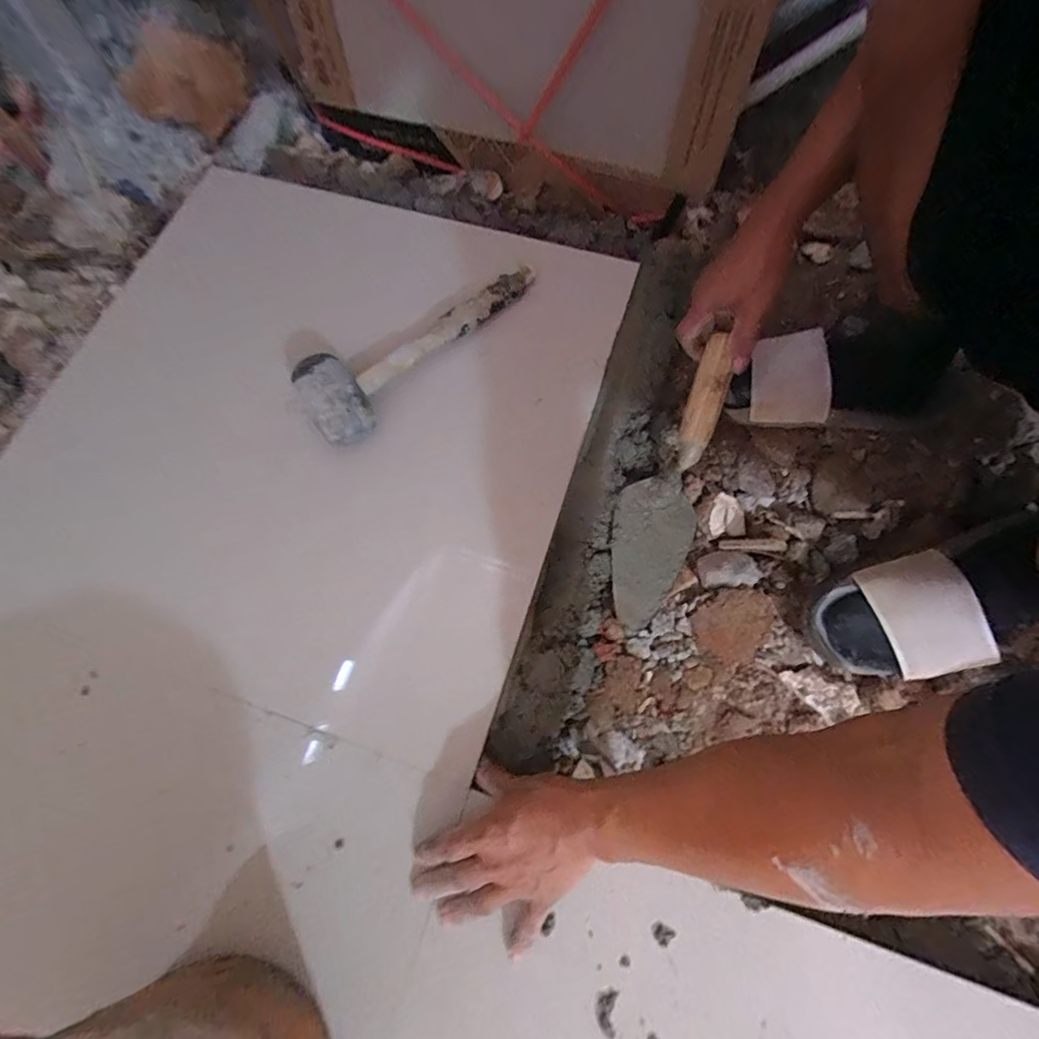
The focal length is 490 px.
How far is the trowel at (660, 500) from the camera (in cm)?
49.3
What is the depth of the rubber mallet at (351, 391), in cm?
53.4
